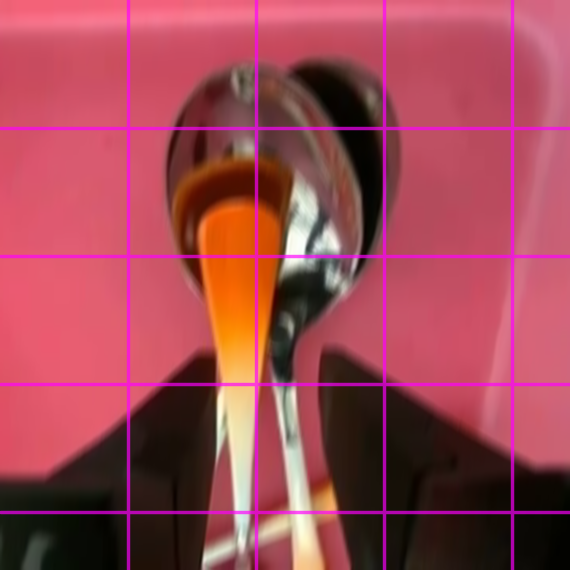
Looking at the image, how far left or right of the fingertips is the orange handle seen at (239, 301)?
left 6 mm
